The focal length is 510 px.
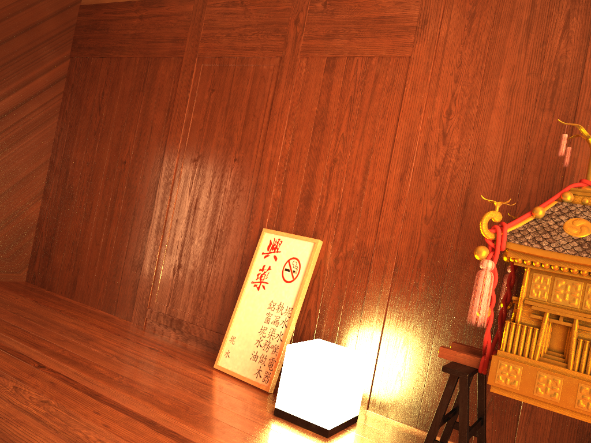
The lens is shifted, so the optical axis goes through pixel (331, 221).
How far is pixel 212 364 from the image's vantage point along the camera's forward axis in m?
2.79

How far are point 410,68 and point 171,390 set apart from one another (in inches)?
75.7

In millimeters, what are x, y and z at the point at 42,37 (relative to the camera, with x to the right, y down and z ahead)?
(-2150, -1375, 3805)

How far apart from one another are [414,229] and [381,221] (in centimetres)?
18

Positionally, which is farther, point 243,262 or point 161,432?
point 243,262

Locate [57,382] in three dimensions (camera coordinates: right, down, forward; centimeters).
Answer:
(-115, 68, 215)

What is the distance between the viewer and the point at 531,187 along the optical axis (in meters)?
2.25

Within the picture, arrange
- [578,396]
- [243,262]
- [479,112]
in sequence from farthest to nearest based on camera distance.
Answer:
1. [243,262]
2. [479,112]
3. [578,396]

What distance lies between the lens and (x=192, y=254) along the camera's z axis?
125 inches

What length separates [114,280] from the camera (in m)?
3.49

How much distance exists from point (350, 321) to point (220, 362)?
748 millimetres

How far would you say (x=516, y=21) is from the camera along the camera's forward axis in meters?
2.36

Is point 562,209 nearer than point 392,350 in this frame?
Yes

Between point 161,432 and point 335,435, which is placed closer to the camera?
point 161,432

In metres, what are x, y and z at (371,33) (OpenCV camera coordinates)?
(0.22, -1.00, 2.71)

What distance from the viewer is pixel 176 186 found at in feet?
10.8

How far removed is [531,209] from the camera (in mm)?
2239

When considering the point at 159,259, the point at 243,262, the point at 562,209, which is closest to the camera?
the point at 562,209

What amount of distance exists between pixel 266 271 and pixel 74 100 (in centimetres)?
232

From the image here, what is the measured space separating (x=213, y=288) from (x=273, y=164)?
836 millimetres

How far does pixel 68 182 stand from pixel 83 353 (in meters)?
1.76

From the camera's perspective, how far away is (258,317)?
2704 millimetres

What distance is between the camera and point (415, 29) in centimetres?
259
